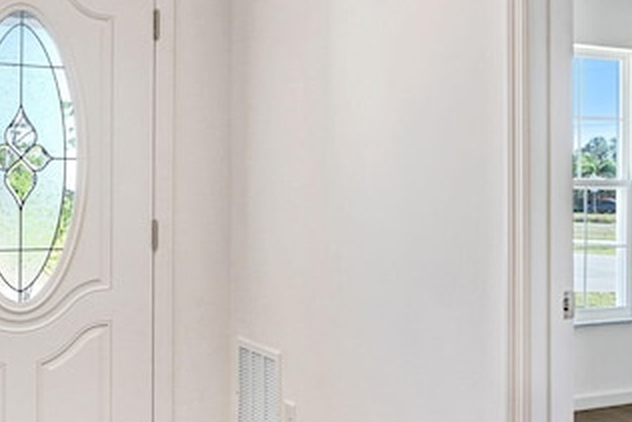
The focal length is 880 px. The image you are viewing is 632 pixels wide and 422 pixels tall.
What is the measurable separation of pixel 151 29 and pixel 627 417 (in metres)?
3.43

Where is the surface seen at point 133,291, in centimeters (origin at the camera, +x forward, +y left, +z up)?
(325, 68, -30)

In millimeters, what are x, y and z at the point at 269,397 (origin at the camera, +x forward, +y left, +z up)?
(3064, 164, -648)

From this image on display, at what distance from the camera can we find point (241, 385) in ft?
10.8

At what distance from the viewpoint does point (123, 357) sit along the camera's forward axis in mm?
3227

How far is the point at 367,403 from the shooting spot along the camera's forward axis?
7.91ft

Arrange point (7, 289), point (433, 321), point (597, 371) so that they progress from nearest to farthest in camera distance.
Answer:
point (433, 321)
point (7, 289)
point (597, 371)

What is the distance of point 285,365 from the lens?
294 centimetres

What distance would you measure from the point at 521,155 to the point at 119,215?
183 centimetres

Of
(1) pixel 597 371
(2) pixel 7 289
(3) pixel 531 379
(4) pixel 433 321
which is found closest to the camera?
(3) pixel 531 379

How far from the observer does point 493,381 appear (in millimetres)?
1891

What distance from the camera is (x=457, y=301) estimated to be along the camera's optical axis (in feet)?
6.64

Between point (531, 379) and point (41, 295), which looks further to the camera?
point (41, 295)

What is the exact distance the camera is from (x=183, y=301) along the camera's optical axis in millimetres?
3326

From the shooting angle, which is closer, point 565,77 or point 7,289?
point 565,77

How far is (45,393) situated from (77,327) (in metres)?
0.25

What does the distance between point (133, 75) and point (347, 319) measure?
4.36 feet

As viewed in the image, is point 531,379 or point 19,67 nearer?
point 531,379

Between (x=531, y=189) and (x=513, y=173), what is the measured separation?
5cm

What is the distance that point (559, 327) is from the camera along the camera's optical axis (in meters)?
1.83

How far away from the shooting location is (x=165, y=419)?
328 cm

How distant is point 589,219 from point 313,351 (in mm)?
3087

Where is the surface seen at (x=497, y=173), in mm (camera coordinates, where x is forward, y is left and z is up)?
(1879, -387, 81)
